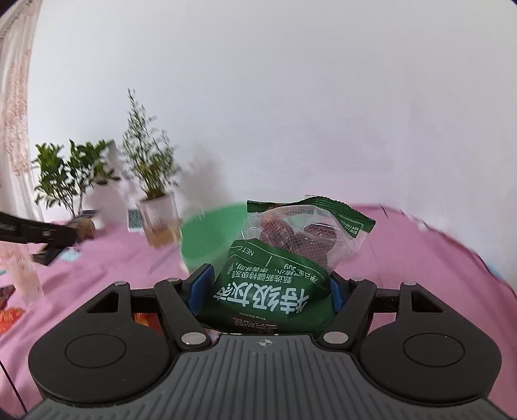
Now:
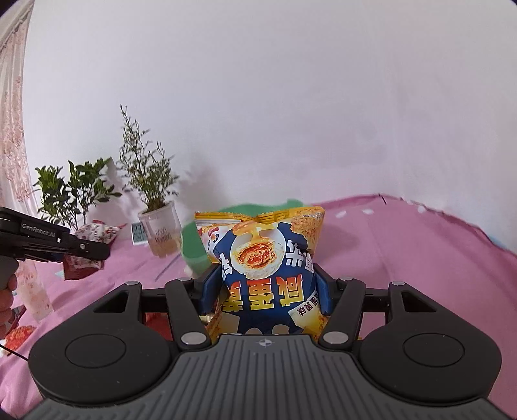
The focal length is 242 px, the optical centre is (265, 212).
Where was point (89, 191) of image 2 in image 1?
[88, 172]
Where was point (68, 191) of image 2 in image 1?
[67, 170]
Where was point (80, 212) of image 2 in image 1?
[77, 194]
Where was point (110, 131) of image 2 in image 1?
[115, 114]
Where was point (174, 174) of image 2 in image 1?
[177, 165]
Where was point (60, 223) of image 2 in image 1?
[56, 203]
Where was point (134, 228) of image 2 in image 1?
[130, 214]
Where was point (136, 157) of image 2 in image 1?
[140, 144]
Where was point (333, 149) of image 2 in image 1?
[340, 156]
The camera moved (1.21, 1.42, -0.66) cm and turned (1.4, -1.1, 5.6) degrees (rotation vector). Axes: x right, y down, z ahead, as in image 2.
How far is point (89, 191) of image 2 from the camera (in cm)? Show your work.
In image 1: (88, 172)
Lens distortion: too large to triangulate
Depth by eye ~ 62.4 cm
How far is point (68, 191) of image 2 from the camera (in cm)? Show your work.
In image 1: (67, 170)
Lens distortion: too large to triangulate
Depth by eye ~ 57.8 cm
